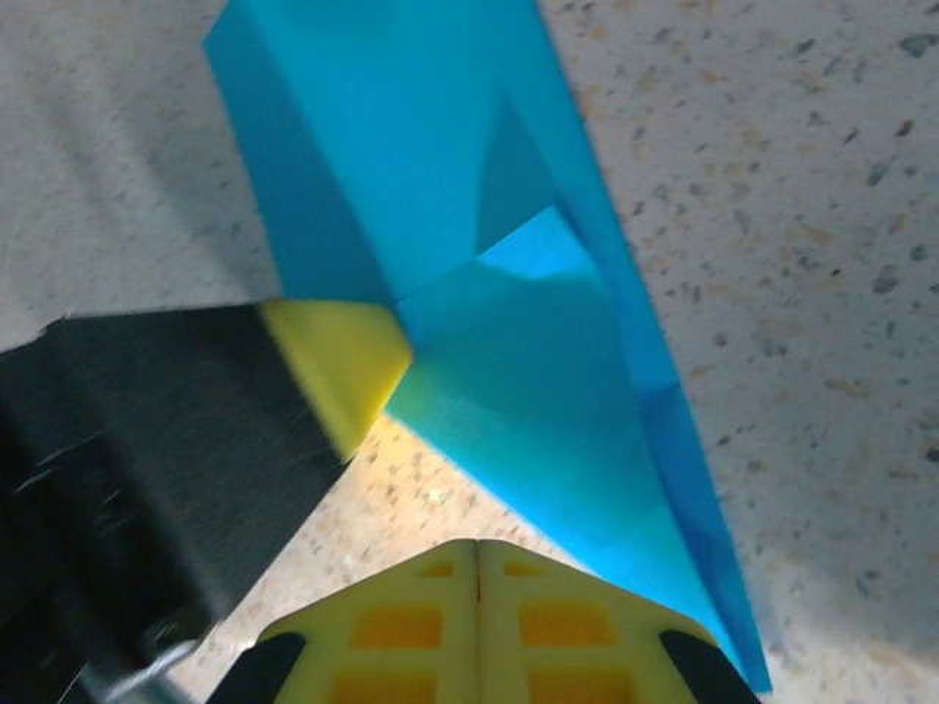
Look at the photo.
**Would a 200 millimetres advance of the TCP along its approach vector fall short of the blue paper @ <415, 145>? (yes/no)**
No.

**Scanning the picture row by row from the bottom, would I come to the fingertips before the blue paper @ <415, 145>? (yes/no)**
Yes.

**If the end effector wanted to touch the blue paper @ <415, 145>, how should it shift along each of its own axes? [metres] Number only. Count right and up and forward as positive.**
-0.015, 0.057, 0.075

